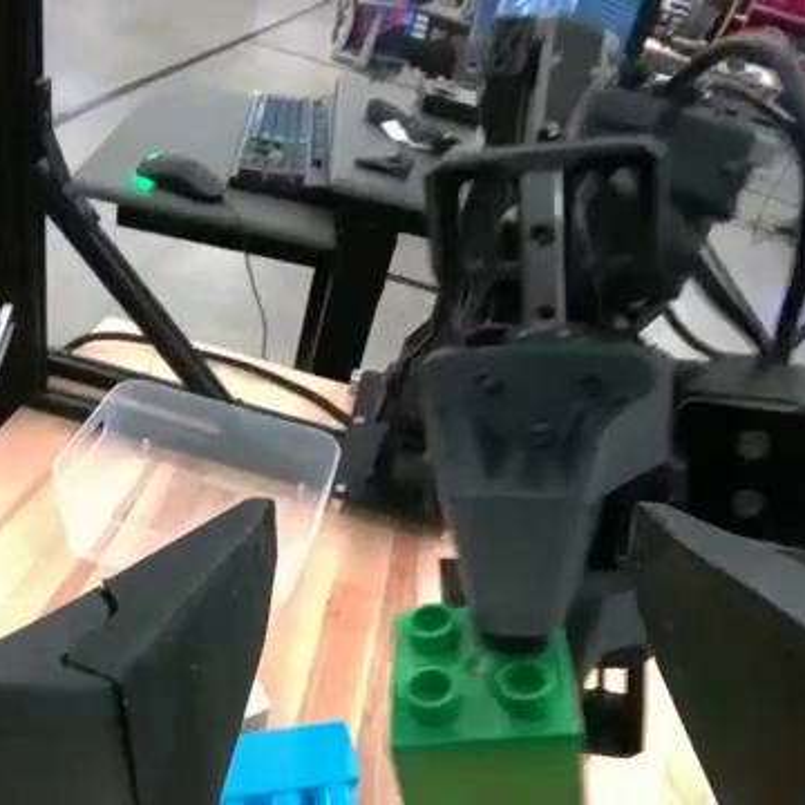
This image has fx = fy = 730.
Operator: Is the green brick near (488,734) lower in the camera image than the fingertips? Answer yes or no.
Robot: yes
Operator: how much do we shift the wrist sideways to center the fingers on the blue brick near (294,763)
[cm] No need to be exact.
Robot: 7 cm to the left
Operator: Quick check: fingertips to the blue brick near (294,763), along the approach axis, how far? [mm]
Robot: roughly 240 mm
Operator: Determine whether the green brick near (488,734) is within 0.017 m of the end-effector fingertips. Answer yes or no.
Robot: no
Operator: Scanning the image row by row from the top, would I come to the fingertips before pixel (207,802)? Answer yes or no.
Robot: yes
